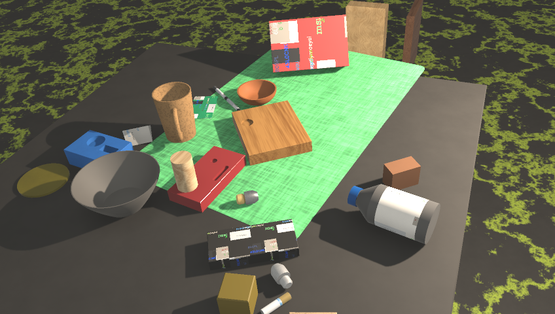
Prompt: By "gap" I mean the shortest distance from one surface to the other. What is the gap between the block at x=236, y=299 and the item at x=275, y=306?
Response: 1 cm.

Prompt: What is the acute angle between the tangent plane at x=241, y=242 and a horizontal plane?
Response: 0 degrees.

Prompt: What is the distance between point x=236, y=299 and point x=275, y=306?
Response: 6 cm.

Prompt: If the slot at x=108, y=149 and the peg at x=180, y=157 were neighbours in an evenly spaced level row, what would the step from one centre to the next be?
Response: 18 cm.

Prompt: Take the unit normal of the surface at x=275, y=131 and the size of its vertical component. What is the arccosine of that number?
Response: 0 degrees.

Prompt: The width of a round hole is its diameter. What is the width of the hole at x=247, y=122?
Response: 2 cm.

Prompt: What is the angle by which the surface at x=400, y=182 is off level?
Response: 90 degrees.

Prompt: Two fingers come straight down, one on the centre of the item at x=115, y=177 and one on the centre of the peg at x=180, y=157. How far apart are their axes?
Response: 11 cm.

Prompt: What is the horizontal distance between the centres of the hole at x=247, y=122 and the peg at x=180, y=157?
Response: 20 cm.

